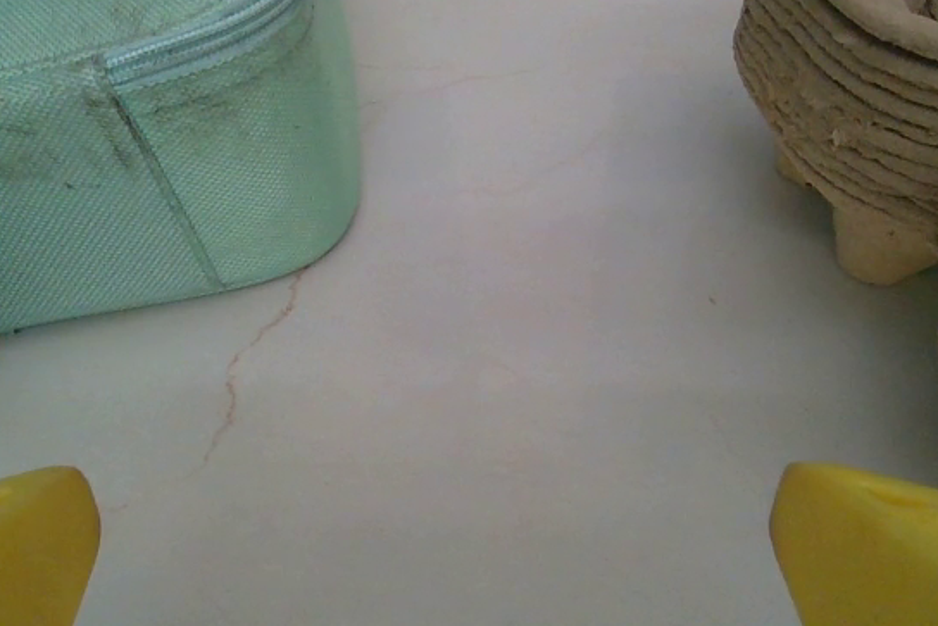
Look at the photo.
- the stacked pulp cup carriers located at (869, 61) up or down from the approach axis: up
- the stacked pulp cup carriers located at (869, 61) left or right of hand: right
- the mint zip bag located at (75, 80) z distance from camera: 0.160 m
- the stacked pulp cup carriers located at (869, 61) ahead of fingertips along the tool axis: 0.077 m
